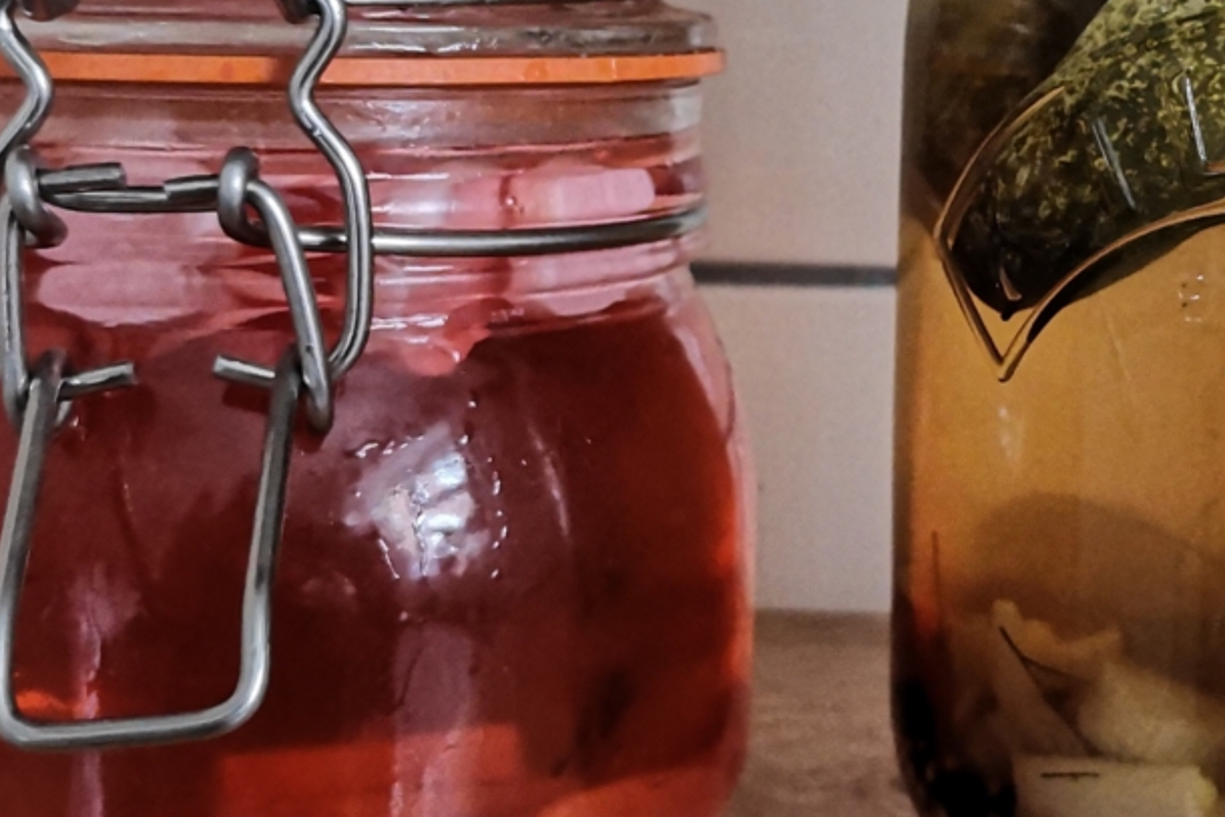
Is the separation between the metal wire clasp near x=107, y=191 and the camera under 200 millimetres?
no
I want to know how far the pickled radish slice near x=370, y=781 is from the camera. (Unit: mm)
roughly 291 millimetres
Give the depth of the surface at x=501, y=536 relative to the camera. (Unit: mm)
roughly 298 millimetres
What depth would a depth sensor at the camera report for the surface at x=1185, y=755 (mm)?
roughly 301 millimetres
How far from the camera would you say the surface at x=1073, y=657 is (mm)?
roughly 309 millimetres
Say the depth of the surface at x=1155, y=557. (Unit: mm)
roughly 303 millimetres
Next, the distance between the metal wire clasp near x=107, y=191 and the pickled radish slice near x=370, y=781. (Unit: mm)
roughly 65 millimetres
